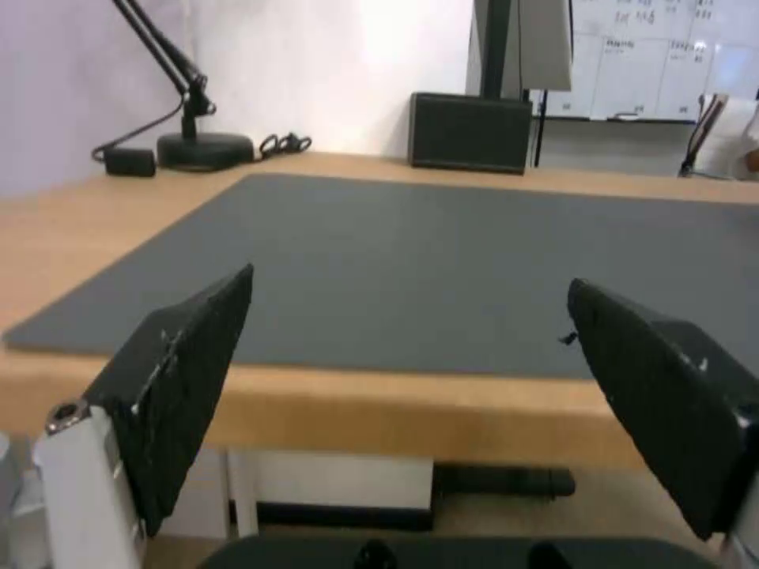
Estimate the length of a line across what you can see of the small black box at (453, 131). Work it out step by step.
Actual span ≈ 20.9 cm
Edge pixels: (410, 129), (528, 137)
Apparent span = √((528 - 410)² + (137 - 129)²) = 118 px
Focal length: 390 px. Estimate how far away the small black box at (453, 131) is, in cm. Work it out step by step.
Distance = focal length · actual span / apparent span = 390 · 20.9 / 118 = 69.1 cm
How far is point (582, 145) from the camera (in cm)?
274.3
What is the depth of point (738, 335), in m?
0.246
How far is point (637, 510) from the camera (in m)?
1.173
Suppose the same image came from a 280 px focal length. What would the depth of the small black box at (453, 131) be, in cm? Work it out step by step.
Distance = focal length · actual span / apparent span = 280 · 20.9 / 118 = 49.6 cm
